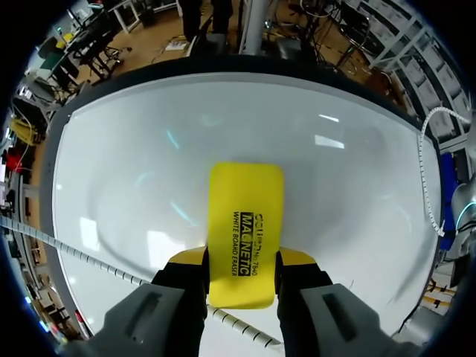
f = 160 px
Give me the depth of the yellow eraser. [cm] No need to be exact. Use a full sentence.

The estimated depth of the yellow eraser from the camera is 9 cm.

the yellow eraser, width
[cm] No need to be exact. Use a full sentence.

The true width of the yellow eraser is 4 cm.

